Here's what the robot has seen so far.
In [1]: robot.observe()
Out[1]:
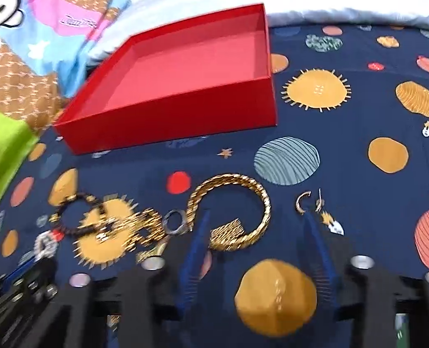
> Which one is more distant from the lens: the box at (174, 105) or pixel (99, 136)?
pixel (99, 136)
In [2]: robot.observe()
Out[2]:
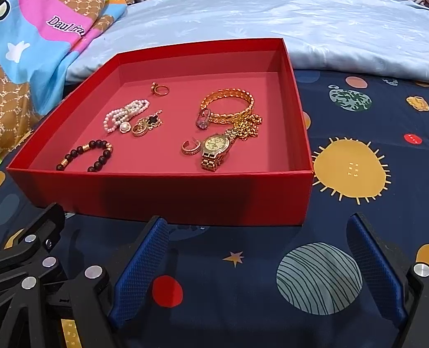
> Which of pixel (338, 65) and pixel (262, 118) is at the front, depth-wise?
pixel (262, 118)
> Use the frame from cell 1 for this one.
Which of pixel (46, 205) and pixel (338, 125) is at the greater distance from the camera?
pixel (46, 205)
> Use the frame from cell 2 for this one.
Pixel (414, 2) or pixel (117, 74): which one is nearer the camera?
pixel (117, 74)
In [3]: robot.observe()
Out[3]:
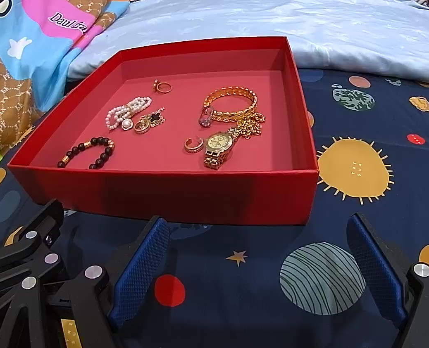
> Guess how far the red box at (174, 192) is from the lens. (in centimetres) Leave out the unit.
14.4
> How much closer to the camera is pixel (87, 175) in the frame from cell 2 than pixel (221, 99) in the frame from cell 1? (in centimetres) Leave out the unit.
4.9
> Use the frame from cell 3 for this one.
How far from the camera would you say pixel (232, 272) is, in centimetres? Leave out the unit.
14.1
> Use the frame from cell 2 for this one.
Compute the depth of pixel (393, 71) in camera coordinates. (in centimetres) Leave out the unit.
26.9
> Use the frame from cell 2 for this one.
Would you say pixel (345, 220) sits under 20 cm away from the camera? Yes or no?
yes
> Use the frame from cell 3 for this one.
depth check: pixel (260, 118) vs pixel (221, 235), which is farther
pixel (260, 118)
